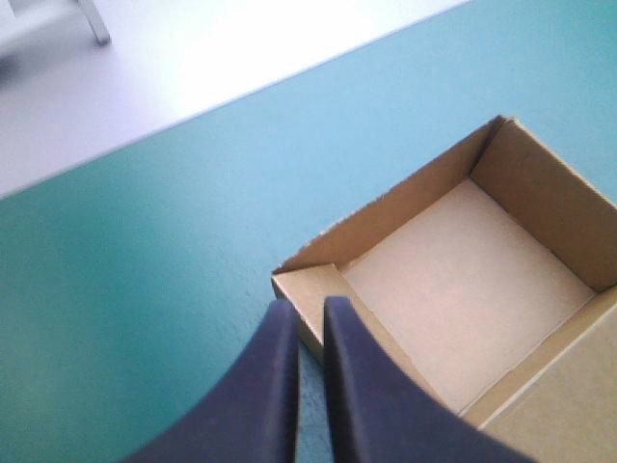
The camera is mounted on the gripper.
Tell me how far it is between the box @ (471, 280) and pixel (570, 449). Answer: ~0.174 metres
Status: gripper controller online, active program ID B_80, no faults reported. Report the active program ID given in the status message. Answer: The active program ID is B_80.
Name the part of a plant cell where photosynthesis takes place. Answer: Photosynthesis takes place in the chloroplasts.
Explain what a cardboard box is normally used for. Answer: A cardboard box is normally used for storing, packing or carrying things.
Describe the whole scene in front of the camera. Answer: An open, empty cardboard box sits on a teal surface, towards the right of the view. Two dark gripper fingers reach in from the bottom edge. A pale area runs across the top left, beyond the edge of the teal surface.
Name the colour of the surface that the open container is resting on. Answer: The surface is teal.
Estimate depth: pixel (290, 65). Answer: ~1.167 metres
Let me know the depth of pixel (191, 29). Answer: ~1.259 metres
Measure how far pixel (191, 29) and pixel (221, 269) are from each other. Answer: ~0.916 metres
